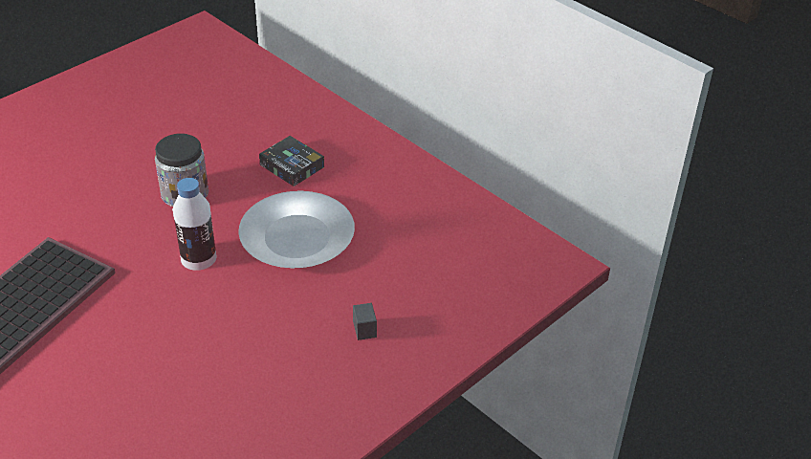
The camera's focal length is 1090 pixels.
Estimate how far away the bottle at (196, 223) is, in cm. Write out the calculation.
True size ≈ 5.3 cm
Endpoints: (175, 226), (212, 221)
Apparent size = √((212 − 175)² + (226 − 221)²) = 37 px
Depth = focal length × true size / apparent size = 1090 × 5.3 / 37 = 156.1 cm
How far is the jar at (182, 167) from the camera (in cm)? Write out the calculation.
True size ≈ 7.3 cm
Endpoints: (157, 172), (205, 164)
Apparent size = √((205 − 157)² + (172 − 164)²) = 49 px
Depth = focal length × true size / apparent size = 1090 × 7.3 / 49 = 162.4 cm
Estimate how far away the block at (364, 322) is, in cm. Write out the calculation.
True size ≈ 4.6 cm
Endpoints: (362, 305), (367, 338)
Apparent size = √((367 − 362)² + (338 − 305)²) = 33 px
Depth = focal length × true size / apparent size = 1090 × 4.6 / 33 = 151.9 cm
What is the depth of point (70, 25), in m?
3.50
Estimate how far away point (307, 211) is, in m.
1.71
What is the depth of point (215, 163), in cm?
180.2
